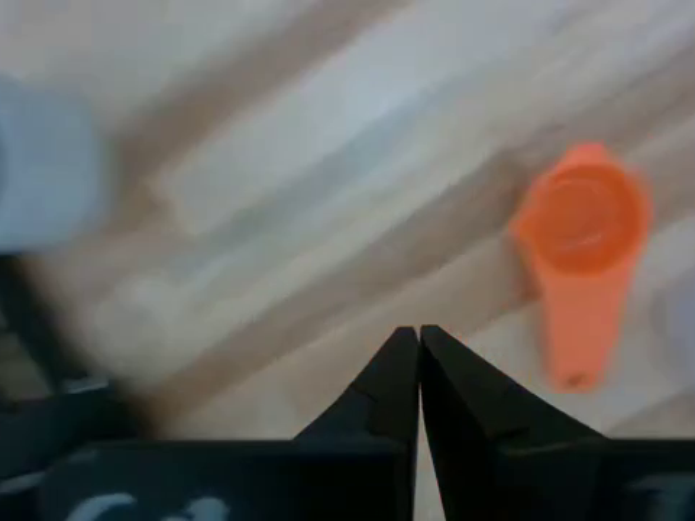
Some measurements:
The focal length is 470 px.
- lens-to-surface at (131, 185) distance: 28.8 cm
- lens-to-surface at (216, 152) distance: 27.7 cm
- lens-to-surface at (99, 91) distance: 28.3 cm
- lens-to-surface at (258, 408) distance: 29.4 cm
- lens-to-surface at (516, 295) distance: 26.2 cm
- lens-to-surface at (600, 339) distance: 25.0 cm
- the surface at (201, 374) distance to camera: 29.7 cm
